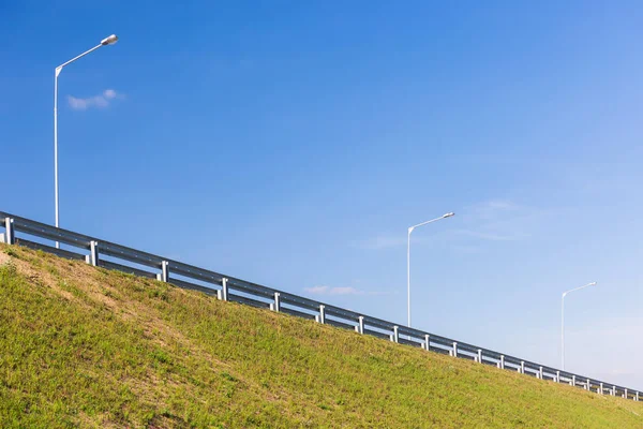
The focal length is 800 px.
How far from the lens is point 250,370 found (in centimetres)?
2062

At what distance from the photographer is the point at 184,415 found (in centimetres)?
1595

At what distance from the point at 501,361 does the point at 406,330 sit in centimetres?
902

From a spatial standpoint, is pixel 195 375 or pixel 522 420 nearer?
pixel 195 375

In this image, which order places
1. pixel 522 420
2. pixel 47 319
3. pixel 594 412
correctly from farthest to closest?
pixel 594 412
pixel 522 420
pixel 47 319

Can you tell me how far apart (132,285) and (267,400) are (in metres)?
6.40

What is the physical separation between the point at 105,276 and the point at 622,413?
95.9 feet

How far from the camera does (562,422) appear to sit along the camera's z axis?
31375mm

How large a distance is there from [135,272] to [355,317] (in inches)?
460

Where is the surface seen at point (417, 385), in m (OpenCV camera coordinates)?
(3.25, 5.78, 27.09)

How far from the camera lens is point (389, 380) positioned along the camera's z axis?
26.2 m

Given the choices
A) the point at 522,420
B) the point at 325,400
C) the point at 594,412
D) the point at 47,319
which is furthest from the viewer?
the point at 594,412

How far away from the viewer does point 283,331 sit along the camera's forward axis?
2620 centimetres

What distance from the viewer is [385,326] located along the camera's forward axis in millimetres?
35750

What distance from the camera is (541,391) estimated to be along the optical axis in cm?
3750

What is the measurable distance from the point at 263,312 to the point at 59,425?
14741mm

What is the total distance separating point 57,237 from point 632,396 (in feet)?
155

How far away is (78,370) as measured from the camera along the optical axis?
612 inches

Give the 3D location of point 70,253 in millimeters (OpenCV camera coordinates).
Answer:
(-7380, 1149, 23516)

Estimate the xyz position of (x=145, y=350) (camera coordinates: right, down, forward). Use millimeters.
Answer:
(-4042, 3108, 18359)

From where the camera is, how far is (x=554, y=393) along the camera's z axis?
3944 cm

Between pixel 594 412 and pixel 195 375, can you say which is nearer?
pixel 195 375

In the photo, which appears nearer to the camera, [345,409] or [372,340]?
[345,409]
